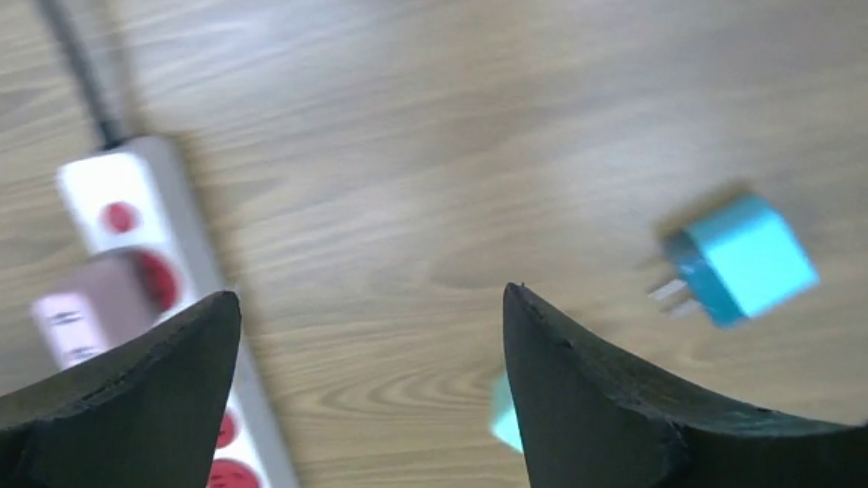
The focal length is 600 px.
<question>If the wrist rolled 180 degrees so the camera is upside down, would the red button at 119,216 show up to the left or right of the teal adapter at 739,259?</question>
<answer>Right.</answer>
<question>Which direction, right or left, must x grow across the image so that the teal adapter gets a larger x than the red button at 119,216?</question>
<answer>Right.</answer>
